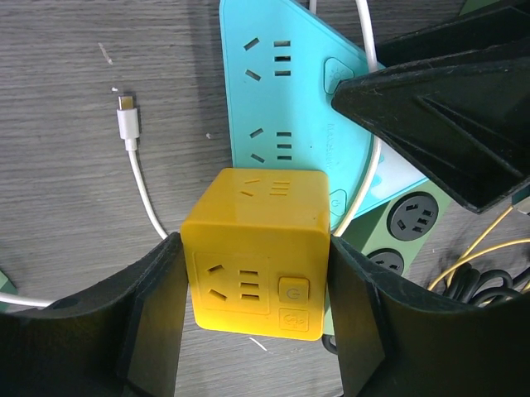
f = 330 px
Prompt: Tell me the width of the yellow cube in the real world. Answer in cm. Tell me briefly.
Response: 5.6 cm or so.

